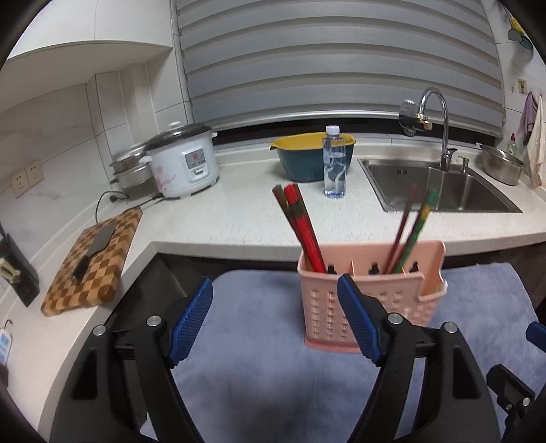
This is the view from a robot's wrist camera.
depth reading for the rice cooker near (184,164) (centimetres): 59.6
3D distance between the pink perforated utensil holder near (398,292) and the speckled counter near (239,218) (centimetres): 39.0
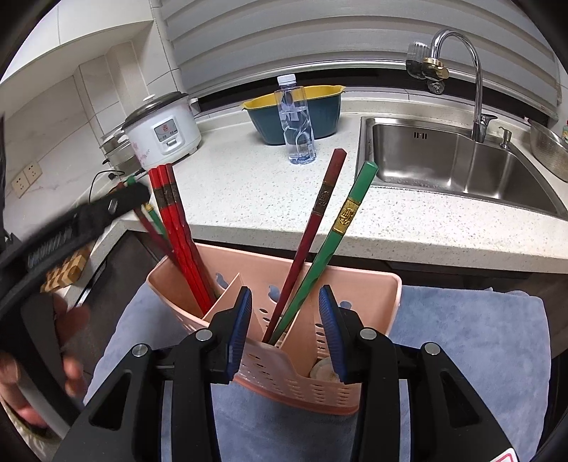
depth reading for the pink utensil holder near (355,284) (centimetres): 14.0
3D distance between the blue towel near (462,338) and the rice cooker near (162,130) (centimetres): 79.7
